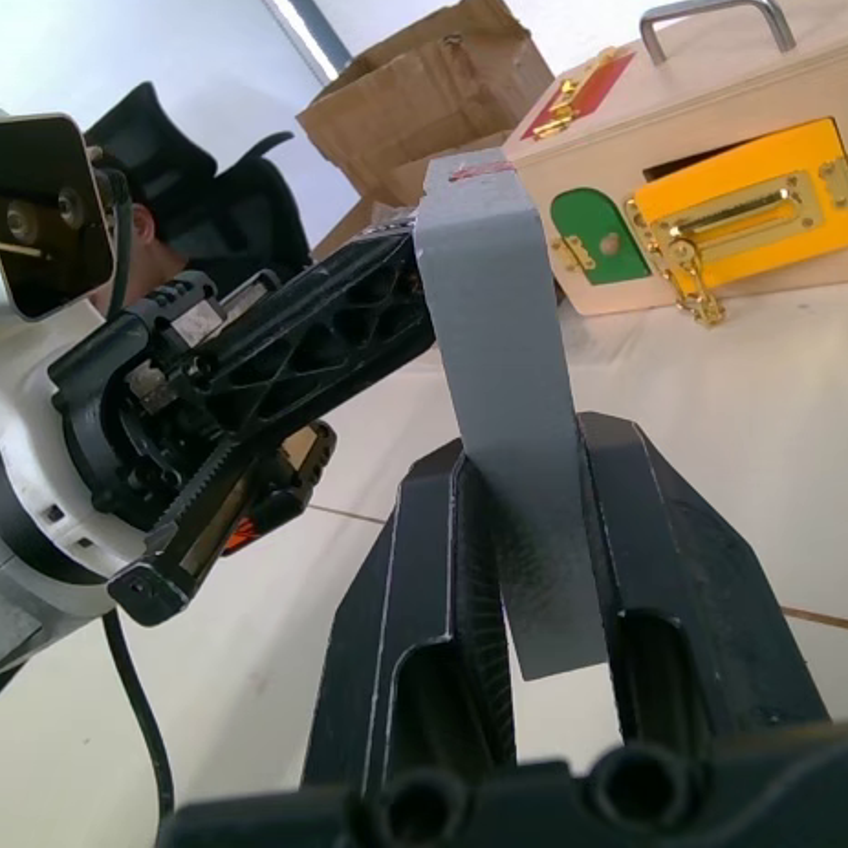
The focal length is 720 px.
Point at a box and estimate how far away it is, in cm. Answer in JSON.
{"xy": [458, 77], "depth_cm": 54.7}
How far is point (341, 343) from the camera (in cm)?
14.1
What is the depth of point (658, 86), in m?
0.359
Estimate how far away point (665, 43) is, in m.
0.402
